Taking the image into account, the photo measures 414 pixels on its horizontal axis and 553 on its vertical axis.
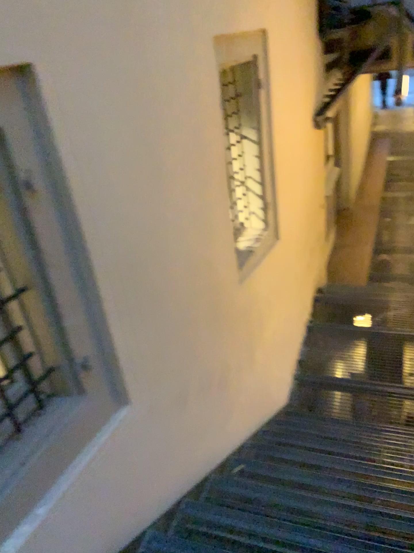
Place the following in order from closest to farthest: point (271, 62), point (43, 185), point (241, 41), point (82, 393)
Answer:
point (43, 185) < point (82, 393) < point (241, 41) < point (271, 62)

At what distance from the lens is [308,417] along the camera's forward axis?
150 inches

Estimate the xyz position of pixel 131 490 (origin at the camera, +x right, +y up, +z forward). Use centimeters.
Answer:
(-31, -91, 193)

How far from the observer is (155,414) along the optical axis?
213 centimetres

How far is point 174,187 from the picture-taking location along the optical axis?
2186mm

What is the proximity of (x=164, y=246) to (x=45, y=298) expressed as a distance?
2.22 ft

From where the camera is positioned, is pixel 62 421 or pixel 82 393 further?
pixel 82 393

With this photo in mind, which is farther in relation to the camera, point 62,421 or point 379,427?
point 379,427

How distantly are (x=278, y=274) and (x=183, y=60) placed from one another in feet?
7.53

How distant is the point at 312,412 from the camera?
3928mm

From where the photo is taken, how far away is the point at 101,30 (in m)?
1.59

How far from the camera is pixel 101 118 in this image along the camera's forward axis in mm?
1634

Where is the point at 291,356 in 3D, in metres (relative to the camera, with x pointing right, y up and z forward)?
(0.85, -0.86, 4.63)

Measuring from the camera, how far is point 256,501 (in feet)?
7.63

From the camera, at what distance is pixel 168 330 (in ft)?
7.27

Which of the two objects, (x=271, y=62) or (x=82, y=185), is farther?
(x=271, y=62)

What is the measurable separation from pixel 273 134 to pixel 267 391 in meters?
2.13

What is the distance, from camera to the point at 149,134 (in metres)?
1.93

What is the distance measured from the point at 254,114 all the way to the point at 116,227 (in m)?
2.27

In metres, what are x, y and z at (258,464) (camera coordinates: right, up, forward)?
(0.32, -1.19, 2.84)

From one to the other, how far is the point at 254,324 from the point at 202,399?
99 cm

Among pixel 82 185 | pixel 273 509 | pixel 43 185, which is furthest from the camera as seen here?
pixel 273 509

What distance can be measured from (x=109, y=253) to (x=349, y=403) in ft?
10.2
